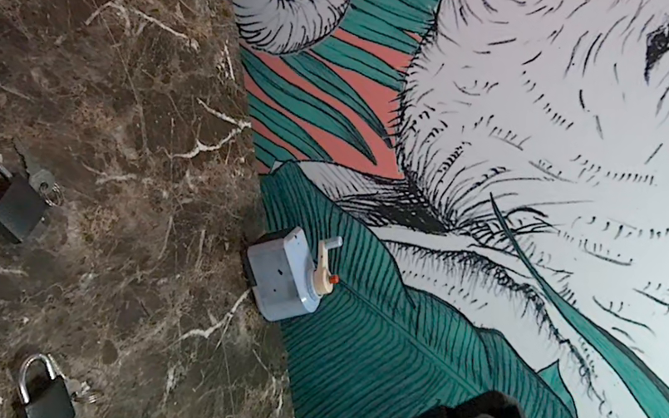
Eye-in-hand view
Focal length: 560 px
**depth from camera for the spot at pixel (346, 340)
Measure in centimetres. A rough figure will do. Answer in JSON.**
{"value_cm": 76}

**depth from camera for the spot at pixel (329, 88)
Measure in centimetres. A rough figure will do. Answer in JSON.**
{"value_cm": 73}

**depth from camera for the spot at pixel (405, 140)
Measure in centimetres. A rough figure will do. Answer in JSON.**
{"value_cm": 71}

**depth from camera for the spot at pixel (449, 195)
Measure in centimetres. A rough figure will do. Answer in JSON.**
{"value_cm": 70}

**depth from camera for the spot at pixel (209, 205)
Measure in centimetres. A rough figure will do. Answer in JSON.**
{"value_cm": 58}

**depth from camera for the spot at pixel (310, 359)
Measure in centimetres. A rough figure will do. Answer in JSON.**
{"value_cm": 78}

